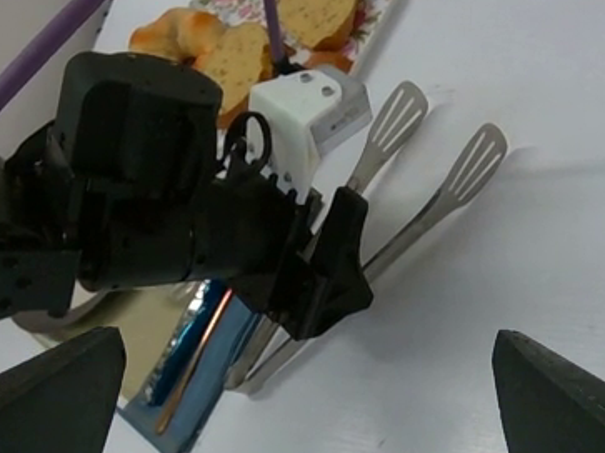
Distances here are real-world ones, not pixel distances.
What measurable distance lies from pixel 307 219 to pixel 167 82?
0.12m

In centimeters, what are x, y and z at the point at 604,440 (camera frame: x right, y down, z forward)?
(3.9, 2.8, 8.2)

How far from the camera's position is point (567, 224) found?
1.352 feet

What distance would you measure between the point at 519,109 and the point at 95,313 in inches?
16.96

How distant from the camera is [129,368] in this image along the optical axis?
58.0cm

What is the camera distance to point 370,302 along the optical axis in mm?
461

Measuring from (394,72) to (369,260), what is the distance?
0.17 m

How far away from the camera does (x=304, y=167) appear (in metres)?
0.36

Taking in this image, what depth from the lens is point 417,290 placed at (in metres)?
0.45

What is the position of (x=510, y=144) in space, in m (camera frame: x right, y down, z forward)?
(0.148, -0.058, 0.463)

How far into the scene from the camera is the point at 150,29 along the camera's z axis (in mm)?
717

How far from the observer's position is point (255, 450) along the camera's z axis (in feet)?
1.55

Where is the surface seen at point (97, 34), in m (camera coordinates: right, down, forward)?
(-0.291, -0.273, 0.957)

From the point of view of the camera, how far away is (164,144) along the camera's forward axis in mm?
298

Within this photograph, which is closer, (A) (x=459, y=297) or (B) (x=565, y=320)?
(B) (x=565, y=320)

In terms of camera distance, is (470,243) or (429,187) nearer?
(470,243)

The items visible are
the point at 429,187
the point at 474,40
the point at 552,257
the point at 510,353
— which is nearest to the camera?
the point at 510,353

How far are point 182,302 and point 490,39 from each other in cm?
33.9

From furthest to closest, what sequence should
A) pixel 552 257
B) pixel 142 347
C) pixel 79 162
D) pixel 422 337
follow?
pixel 142 347 > pixel 422 337 > pixel 552 257 > pixel 79 162

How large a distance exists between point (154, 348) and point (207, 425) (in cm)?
9.9

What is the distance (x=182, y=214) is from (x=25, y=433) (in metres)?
0.23

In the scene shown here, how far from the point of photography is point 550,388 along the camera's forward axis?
0.343ft

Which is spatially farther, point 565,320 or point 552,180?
point 552,180
